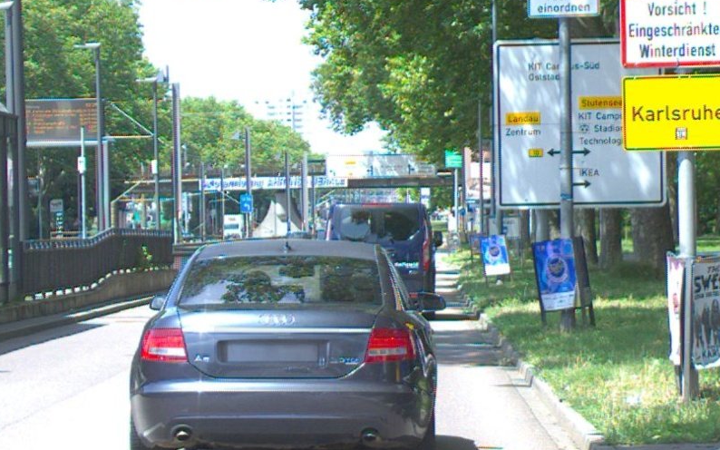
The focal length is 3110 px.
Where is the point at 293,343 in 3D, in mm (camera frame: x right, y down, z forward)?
(-376, 666, 17595)

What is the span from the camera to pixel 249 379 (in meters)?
17.4

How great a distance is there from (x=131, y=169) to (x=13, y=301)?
20022mm

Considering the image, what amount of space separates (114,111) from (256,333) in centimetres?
4624

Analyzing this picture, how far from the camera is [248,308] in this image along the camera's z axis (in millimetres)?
17544

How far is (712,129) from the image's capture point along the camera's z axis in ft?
82.0

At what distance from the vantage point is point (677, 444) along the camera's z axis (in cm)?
1999

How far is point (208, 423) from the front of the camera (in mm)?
17402

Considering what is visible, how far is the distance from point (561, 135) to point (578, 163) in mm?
626

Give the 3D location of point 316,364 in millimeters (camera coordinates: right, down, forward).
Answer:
(-242, 779, 17501)

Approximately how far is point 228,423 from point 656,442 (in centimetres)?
376

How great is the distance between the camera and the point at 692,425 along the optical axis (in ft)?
70.9

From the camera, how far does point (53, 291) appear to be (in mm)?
47522

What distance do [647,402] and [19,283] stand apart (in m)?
21.6

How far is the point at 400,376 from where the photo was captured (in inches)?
690

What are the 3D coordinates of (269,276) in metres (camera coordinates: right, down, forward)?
(-0.52, 0.30, 18.05)

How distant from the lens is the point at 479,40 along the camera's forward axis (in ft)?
242
